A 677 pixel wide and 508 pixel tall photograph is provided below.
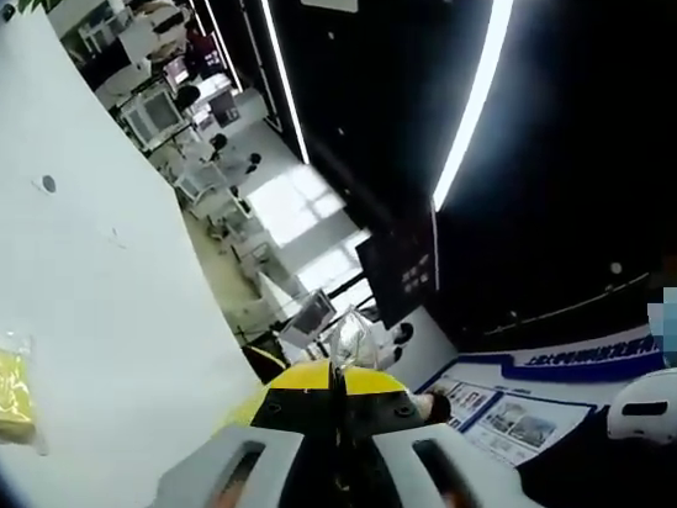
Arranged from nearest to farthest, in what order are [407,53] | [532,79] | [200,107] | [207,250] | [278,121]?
[532,79] → [407,53] → [200,107] → [207,250] → [278,121]

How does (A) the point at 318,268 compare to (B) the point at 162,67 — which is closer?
(B) the point at 162,67

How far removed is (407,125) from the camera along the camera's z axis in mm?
2615

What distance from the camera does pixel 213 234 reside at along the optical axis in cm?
421.9

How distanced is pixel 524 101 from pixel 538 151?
0.401 metres

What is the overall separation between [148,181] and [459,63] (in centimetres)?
225.1

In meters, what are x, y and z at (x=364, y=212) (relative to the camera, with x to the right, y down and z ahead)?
(0.515, -0.817, 5.119)

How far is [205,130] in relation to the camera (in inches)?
122.15

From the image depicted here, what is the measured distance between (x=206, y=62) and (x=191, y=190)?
5.313 feet

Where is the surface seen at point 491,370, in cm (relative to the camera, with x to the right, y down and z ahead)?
(185.6, 144.1, 255.2)

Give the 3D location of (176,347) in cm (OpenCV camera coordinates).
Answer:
(-34.2, 20.3, 45.4)

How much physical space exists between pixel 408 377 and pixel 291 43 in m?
5.869

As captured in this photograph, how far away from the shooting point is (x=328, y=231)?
17.501 ft

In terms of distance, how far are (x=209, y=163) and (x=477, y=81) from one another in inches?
104.60

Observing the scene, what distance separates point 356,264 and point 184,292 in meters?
4.568

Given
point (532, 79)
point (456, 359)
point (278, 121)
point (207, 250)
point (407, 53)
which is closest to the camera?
point (532, 79)

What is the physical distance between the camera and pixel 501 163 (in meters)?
1.875

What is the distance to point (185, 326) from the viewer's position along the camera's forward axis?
0.545m

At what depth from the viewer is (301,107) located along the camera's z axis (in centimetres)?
424.6

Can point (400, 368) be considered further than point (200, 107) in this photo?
Yes

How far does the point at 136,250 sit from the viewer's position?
492 millimetres

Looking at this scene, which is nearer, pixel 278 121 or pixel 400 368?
pixel 400 368

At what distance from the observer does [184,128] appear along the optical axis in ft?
9.324
